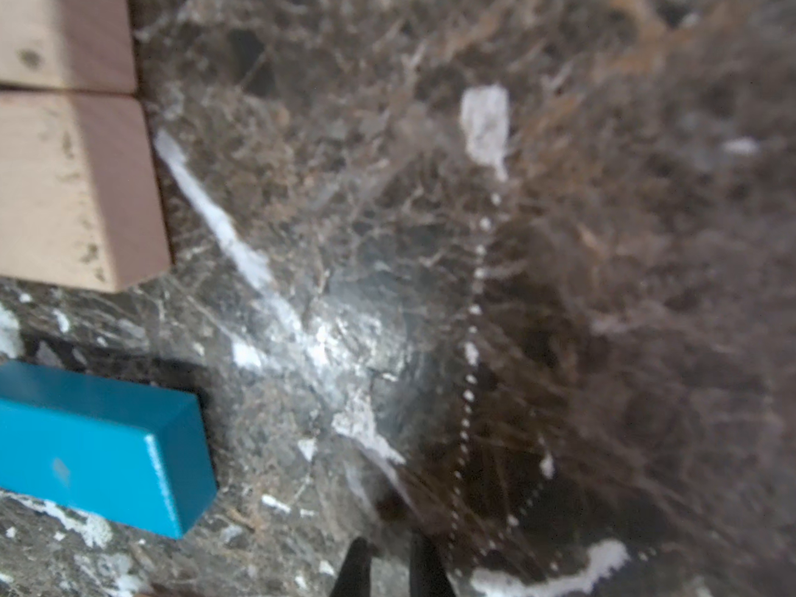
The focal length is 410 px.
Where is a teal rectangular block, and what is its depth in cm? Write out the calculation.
Pixel: (94, 443)
Edges: (72, 507), (98, 377)
Span in the image = sqrt((98 - 72)^2 + (507 - 377)^2) = 133 px
Physical span ≈ 3.2 cm
Distance = focal length * physical span / span in the image = 410 * 3.2 / 133 = 9.9 cm
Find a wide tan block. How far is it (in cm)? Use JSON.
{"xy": [4, 182], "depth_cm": 7.0}
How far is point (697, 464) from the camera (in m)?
0.071
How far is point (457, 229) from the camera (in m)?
0.067
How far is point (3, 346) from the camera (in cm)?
11.3
